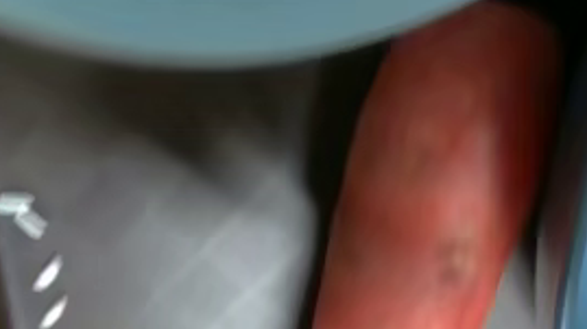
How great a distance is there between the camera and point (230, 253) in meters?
0.134

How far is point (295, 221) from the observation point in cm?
13.3

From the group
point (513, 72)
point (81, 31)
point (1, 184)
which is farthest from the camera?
point (1, 184)

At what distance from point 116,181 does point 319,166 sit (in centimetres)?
3.7

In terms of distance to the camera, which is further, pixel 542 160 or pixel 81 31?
pixel 542 160

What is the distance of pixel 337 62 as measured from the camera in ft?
0.408

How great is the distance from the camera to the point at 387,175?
113 millimetres

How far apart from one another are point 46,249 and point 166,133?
33mm

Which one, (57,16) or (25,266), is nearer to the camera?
(57,16)

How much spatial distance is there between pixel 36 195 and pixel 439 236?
7.3 cm

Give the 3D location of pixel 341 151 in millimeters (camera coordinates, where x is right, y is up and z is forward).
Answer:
(9, 2, 129)

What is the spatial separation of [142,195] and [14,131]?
25 millimetres

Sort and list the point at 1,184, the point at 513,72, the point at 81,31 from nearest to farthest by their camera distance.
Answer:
the point at 81,31, the point at 513,72, the point at 1,184

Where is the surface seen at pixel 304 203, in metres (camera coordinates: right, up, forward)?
(0.002, -0.007, 0.132)

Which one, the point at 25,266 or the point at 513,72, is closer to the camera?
the point at 513,72

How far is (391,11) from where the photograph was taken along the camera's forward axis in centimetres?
7.8

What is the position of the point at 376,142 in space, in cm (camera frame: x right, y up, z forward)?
(1.3, 0.3, 11.4)

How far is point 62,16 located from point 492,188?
0.222 ft

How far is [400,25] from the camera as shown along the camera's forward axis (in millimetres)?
75

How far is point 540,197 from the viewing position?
0.383ft

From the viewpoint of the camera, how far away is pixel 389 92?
0.366ft

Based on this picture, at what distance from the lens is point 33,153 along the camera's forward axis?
0.127 metres
